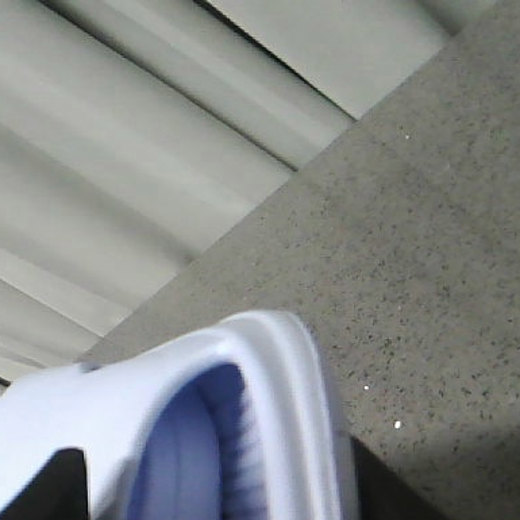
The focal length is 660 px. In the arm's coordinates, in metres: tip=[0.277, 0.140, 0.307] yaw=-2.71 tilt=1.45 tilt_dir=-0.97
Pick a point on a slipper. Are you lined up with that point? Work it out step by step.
Slipper: pixel (303, 405)
Spot straight below the gripper: (254, 512)
Offset right in the image ≈ 0.023 m
Offset up in the image ≈ 0.003 m
Image right, in the arm's axes = (cos(yaw), sin(yaw)) = (cos(-2.71), sin(-2.71)) = (-0.908, -0.418)
Image up, in the arm's axes = (-sin(yaw), cos(yaw)) = (0.418, -0.908)
Move = offset right · image right + offset up · image up = 0.023 · (-0.908, -0.418) + 0.003 · (0.418, -0.908) = (-0.020, -0.012) m
New position = tip + move = (0.277, 0.140) + (-0.020, -0.012) = (0.257, 0.128) m
Distance to move = √((-0.020)² + (-0.012)²) = 0.023 m
Lined up (within 0.02 m)? 0.023 ≥ 0.02, so no
